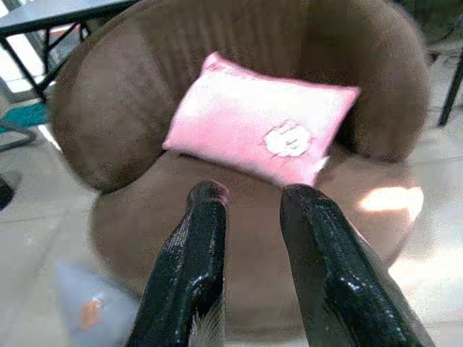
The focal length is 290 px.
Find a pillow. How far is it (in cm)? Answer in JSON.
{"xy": [268, 126], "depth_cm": 58.7}
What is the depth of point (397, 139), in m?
0.607
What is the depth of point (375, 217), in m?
0.548
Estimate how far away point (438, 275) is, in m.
0.777
